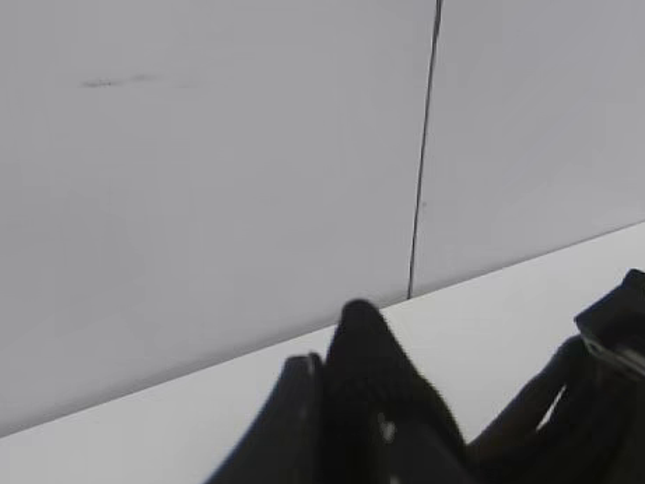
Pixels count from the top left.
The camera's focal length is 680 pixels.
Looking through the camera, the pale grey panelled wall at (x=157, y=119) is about 0.45 metres away.
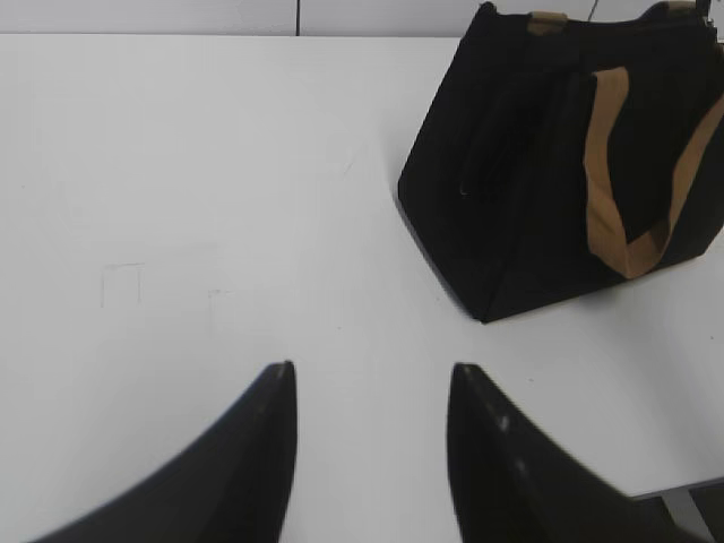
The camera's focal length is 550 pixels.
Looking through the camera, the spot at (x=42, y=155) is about 0.53 metres away.
